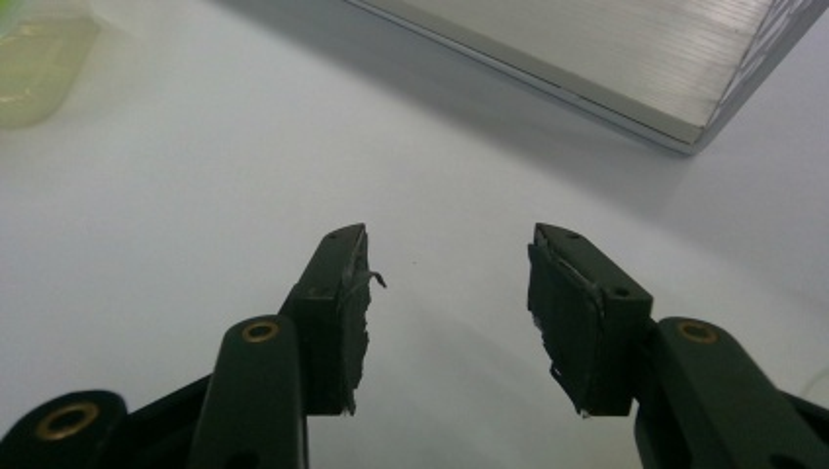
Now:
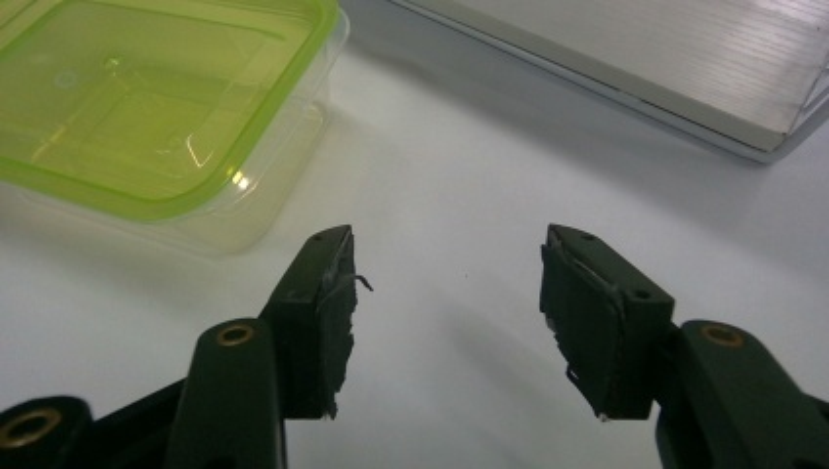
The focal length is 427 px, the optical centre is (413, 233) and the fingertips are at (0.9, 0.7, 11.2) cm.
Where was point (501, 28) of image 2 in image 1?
[449, 27]
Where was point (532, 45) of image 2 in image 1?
[479, 44]
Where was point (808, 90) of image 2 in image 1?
[725, 88]
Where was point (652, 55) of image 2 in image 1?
[589, 55]
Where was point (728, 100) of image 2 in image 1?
[654, 96]
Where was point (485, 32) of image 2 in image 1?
[433, 30]
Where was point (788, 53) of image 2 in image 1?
[710, 54]
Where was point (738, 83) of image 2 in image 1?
[664, 80]
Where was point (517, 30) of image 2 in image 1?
[464, 29]
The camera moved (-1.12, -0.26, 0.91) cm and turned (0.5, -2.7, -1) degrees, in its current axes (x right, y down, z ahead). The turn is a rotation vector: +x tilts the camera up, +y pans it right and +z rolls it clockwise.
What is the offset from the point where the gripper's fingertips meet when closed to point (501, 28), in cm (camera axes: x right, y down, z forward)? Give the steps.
Same point in image 1: (449, 27)
Lens distortion: small
Corrected for the turn = (449, 27) rotated by (-0.5, 2.7, 1) degrees = (473, 31)
Parallax in x = 473 - 501 = -28 px
Pixels from centre = 473 - 413 = 60 px
Depth = (focal length * move right - pixels from centre * move ahead) / parallax = (427 * (-1.12) - 60 * 0.91) / (-28) = (-478.24 - 54.6) / (-28) = -532.84 / (-28) = 19.0 cm
Right of the camera = (x - centre x) * depth / focal length = (501 - 413) * 19.0 / 427 = 3.9 cm
Down from the camera = (y - centre y) * depth / focal length = (28 - 233) * 19.0 / 427 = -9.1 cm
From the fingertips = (right, down, depth) - fingertips = (3.9, -9.1, 19.0) - (0.9, 0.7, 11.2) = (3.0, -9.8, 7.8) cm
Between the fingers? no
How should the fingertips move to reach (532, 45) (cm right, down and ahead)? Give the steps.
Same point in image 1: (479, 44)
Lens distortion: small
Corrected for the turn = (479, 44) rotated by (-0.5, 2.7, 1) degrees = (503, 48)
Parallax in x = 503 - 532 = -29 px
Pixels from centre = 503 - 413 = 90 px
Depth = (focal length * move right - pixels from centre * move ahead) / parallax = (427 * (-1.12) - 90 * 0.91) / (-29) = (-478.24 - 81.9) / (-29) = -560.14 / (-29) = 19.3 cm
Right of the camera = (x - centre x) * depth / focal length = (532 - 413) * 19.3 / 427 = 5.4 cm
Down from the camera = (y - centre y) * depth / focal length = (45 - 233) * 19.3 / 427 = -8.5 cm
From the fingertips = (right, down, depth) - fingertips = (5.4, -8.5, 19.3) - (0.9, 0.7, 11.2) = (4.5, -9.2, 8.1) cm
Between the fingers? no
